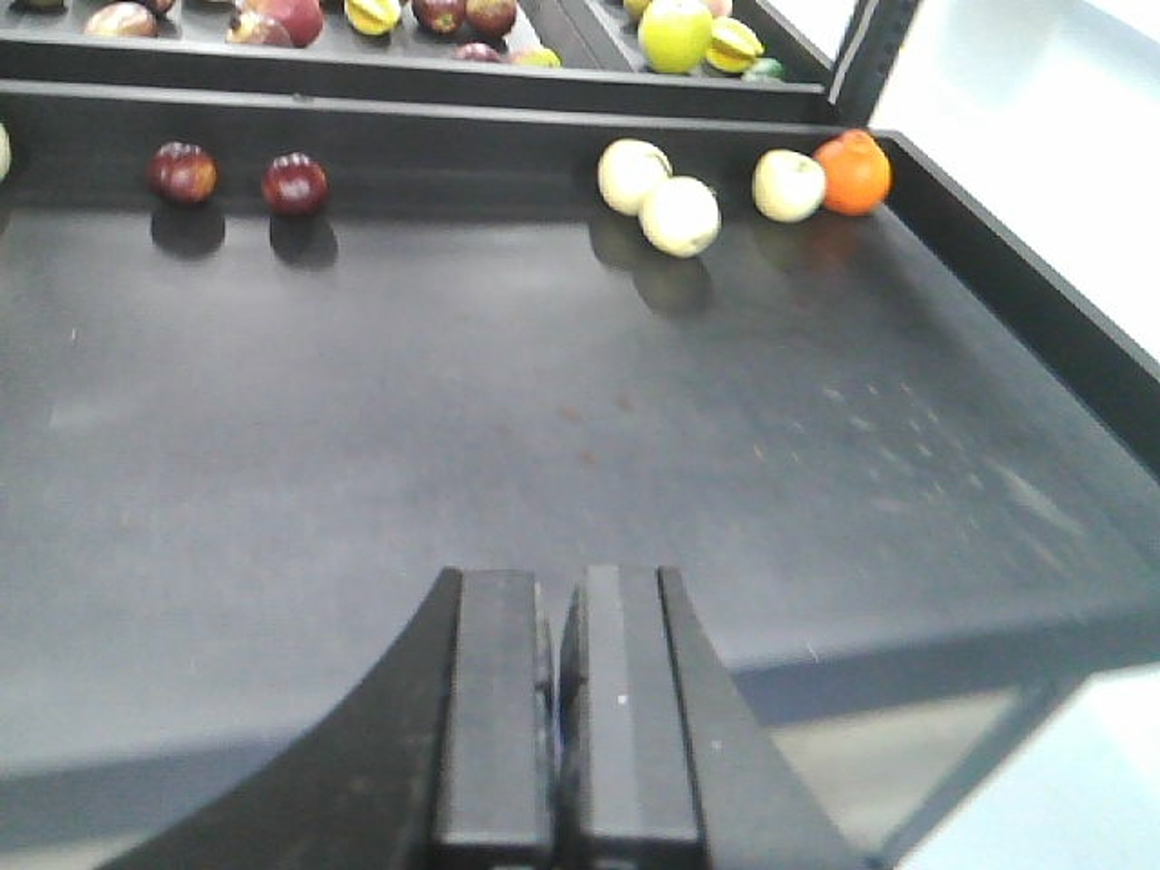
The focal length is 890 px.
> When passing the orange at [852, 158] over to the green fruit at [675, 31], does the object travel rightward in the photo?
No
> If x increases rightward in the image, is the image x of the green fruit at [675, 31] minus the image x of the orange at [852, 158] negative or positive?
Negative
